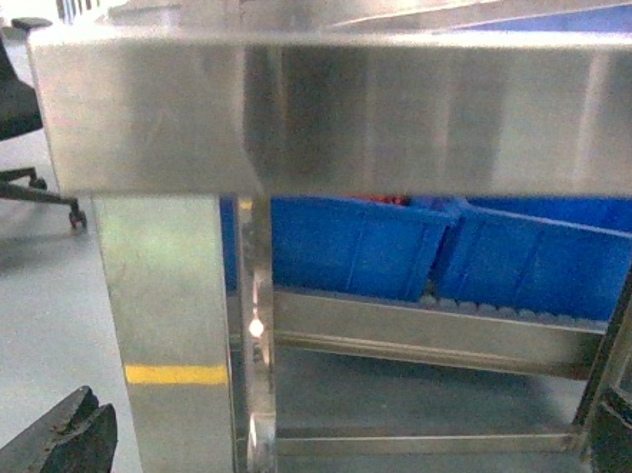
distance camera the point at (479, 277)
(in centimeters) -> About 96.0 centimeters.
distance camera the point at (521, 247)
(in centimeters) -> About 93.4 centimeters.
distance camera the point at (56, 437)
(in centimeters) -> About 7.8 centimeters.
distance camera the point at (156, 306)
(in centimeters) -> About 18.3 centimeters.
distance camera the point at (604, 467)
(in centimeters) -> About 9.4 centimeters.
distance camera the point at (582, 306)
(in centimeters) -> About 100.2 centimeters.
